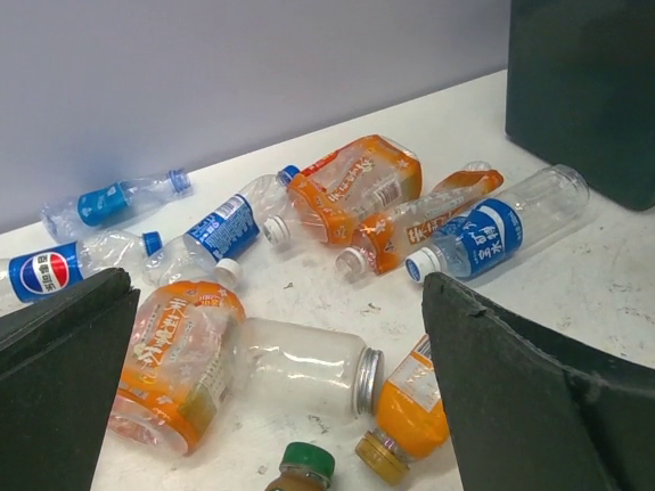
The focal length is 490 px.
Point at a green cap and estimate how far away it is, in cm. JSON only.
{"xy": [306, 456], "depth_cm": 36.2}
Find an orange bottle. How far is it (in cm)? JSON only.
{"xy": [175, 371], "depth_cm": 41.5}
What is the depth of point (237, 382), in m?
0.430
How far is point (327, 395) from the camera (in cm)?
38.3
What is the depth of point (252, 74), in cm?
68.7
